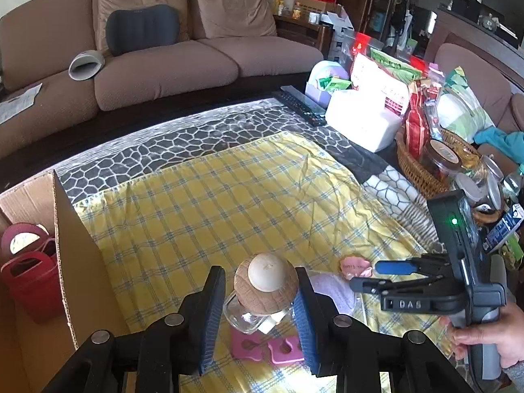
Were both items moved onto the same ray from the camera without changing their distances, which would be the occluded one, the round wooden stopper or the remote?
The remote
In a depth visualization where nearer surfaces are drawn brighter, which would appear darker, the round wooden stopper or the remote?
The remote
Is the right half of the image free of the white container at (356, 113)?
No
